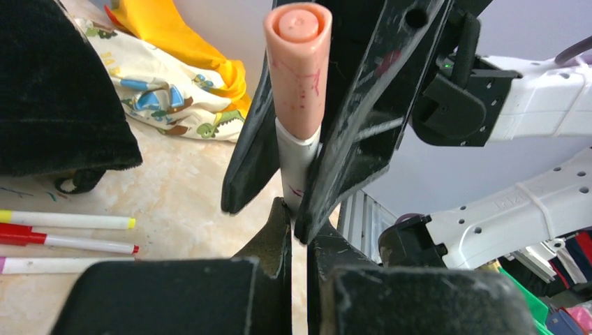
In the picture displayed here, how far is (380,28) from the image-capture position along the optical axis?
0.330 feet

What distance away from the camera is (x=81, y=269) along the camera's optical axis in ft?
0.810

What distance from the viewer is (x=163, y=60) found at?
41.2 cm

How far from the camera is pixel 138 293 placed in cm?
3.2

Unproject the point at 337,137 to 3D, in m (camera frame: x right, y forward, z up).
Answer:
(0.011, 0.090, 0.009)

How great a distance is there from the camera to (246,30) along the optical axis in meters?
0.596

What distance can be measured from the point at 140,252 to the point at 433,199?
0.581 metres

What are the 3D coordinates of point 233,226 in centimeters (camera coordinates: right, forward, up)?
(-8.7, 38.8, -7.6)

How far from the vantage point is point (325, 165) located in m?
0.091

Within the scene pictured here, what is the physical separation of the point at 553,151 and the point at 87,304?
0.733 meters

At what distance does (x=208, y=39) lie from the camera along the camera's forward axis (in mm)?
619

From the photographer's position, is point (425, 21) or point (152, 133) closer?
point (425, 21)

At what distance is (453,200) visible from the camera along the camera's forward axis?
65.1 cm

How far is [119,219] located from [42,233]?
0.191ft

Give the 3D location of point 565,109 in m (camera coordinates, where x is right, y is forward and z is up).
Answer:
(0.202, 0.228, 0.045)

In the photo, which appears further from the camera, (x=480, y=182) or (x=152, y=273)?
(x=480, y=182)

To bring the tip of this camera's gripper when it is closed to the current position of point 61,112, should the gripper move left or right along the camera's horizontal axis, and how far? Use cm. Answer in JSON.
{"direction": "left", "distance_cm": 17.9}

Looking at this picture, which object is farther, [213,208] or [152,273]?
[213,208]

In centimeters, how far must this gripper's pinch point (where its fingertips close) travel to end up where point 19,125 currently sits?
20.3

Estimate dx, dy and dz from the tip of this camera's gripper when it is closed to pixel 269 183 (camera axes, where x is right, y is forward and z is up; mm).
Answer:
(-52, 353, -7)

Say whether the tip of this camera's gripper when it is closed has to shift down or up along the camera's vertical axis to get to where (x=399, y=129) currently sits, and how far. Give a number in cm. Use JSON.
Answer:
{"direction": "up", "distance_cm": 3.6}

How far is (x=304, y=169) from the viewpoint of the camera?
9.9 cm

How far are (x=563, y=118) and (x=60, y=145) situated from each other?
0.387 meters

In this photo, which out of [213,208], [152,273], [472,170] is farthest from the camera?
[472,170]

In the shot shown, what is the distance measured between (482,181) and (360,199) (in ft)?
0.830

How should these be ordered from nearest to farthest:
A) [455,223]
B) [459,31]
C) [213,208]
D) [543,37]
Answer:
[459,31], [455,223], [213,208], [543,37]

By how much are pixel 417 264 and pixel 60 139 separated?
0.350 metres
